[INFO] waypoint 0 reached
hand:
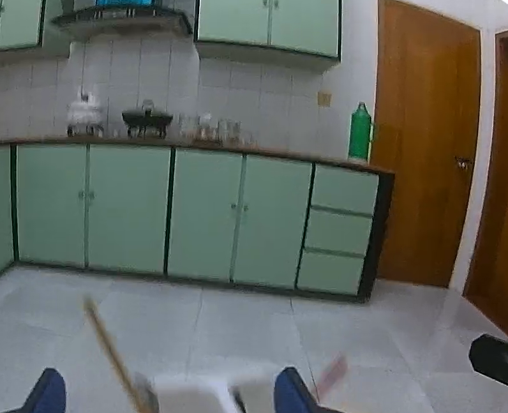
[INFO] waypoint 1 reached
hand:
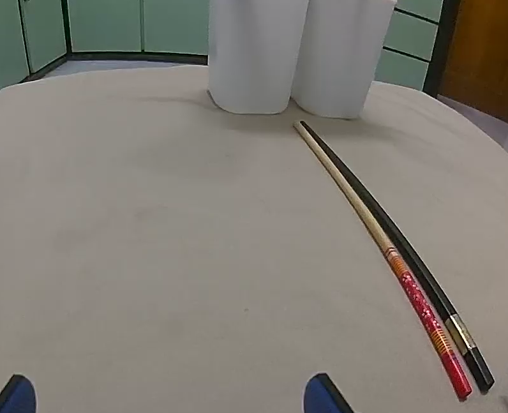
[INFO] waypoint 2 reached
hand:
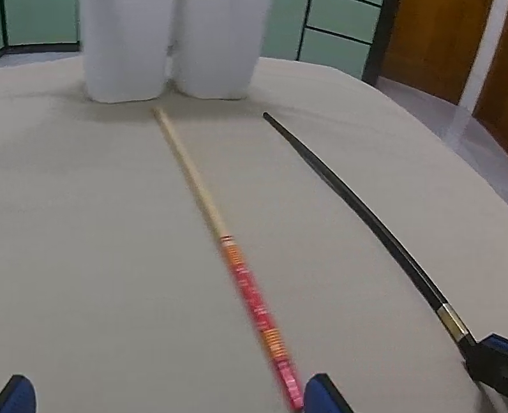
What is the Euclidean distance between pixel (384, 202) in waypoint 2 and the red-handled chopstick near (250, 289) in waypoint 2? Roughly 13 centimeters.
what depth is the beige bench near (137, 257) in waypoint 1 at I'd estimate 17 centimeters.
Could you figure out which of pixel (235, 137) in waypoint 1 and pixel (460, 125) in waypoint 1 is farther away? That's pixel (460, 125) in waypoint 1.
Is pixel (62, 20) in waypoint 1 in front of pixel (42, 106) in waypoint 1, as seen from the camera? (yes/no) no
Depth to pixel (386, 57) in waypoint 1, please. 195 centimeters or so.
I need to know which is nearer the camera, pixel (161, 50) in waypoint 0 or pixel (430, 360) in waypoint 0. The nearer one is pixel (430, 360) in waypoint 0.
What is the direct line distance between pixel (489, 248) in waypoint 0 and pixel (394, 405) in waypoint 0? About 191 centimeters, straight-line.
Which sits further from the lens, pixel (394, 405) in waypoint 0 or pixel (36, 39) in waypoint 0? Pixel (36, 39) in waypoint 0 is deeper.
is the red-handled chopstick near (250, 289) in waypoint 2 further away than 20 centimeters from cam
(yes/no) no
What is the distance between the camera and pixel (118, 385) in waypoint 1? 12 centimeters, roughly.
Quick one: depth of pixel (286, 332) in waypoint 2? Around 15 centimeters.
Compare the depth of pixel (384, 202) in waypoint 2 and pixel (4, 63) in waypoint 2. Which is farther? Pixel (4, 63) in waypoint 2 is more distant.
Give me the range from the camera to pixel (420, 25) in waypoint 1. 180 centimeters from the camera.
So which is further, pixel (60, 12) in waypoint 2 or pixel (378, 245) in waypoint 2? Probably pixel (60, 12) in waypoint 2.
